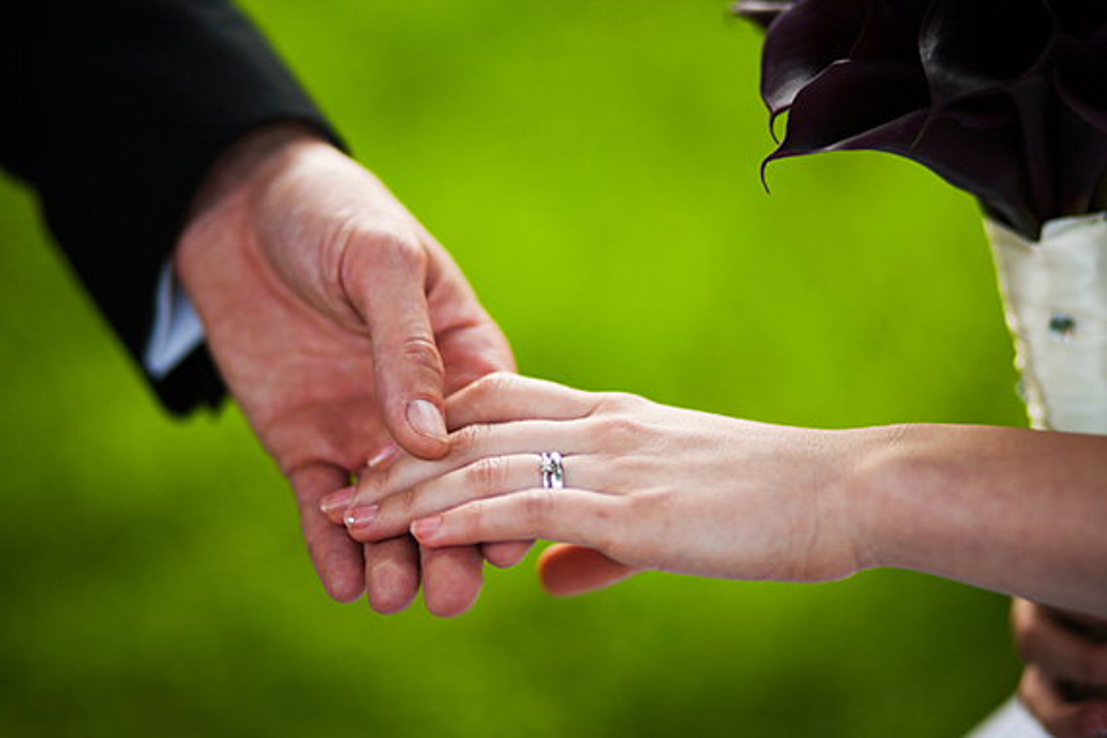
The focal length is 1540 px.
Identify the one closer to the camera: the dark flower petal at [911, 133] or the surface at [391, 317]. The dark flower petal at [911, 133] is closer to the camera.
is the surface at [1012, 476] behind the surface at [335, 406] depth-wise No.
What's the depth to the surface at [1098, 61]? I'd say 53.1 centimetres.
